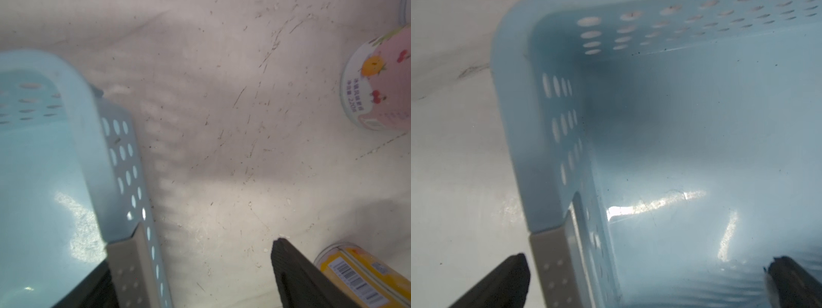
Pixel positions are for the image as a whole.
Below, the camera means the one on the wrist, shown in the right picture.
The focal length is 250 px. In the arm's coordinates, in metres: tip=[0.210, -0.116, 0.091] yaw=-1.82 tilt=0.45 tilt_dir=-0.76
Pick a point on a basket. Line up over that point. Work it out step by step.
Basket: at (515, 92)
Spot straight below the gripper: (626, 198)
Gap right in the image ~ -0.042 m
Gap up in the image ~ 0.060 m
Image right, in the arm's axes = (cos(yaw), sin(yaw)) = (cos(-1.82), sin(-1.82)) = (-0.247, -0.969)
Image up, in the arm's axes = (-sin(yaw), cos(yaw)) = (0.969, -0.247)
Move = gap right * image right + gap up * image up = -0.042 * (-0.247, -0.969) + 0.060 * (0.969, -0.247) = (0.069, 0.026) m
Target = tip + move = (0.210, -0.116) + (0.069, 0.026) = (0.279, -0.090) m
Distance to move = sqrt(0.069**2 + 0.026**2) = 0.074 m
Lined up before moving (within 0.02 m)? 0.074 >= 0.02, so no
